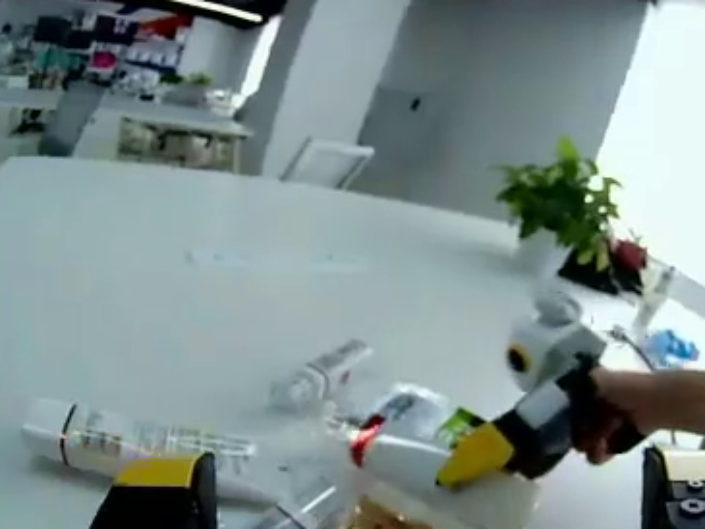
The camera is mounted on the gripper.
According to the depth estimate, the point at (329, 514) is 0.22 m from the camera.
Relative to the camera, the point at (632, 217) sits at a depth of 1.92 m.
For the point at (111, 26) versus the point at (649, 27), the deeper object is the point at (111, 26).
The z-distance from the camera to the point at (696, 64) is 1.54 m.
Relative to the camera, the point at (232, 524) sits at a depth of 0.21 m.
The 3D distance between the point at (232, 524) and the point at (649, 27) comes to 2.92 m.
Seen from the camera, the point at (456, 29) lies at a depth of 2.82 m.
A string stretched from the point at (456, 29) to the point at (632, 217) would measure 2.01 m.
